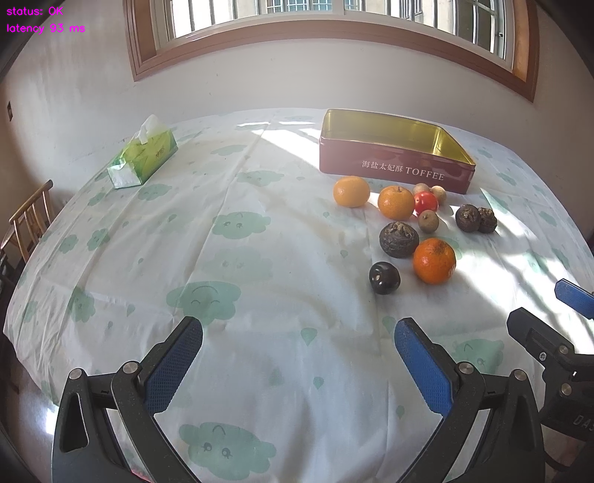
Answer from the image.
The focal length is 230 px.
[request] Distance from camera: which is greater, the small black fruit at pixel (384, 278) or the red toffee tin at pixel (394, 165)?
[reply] red toffee tin
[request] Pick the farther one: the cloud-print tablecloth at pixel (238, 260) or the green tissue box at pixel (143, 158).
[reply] green tissue box
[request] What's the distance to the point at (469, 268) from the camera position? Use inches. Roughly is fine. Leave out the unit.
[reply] 7
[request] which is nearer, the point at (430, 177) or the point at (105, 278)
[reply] point at (105, 278)
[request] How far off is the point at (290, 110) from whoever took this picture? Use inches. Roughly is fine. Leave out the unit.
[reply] 20
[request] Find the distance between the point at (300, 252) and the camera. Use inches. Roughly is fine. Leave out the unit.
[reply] 8
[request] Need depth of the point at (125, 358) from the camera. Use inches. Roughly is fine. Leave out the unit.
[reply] 6
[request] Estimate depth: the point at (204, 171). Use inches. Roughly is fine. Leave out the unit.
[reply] 13
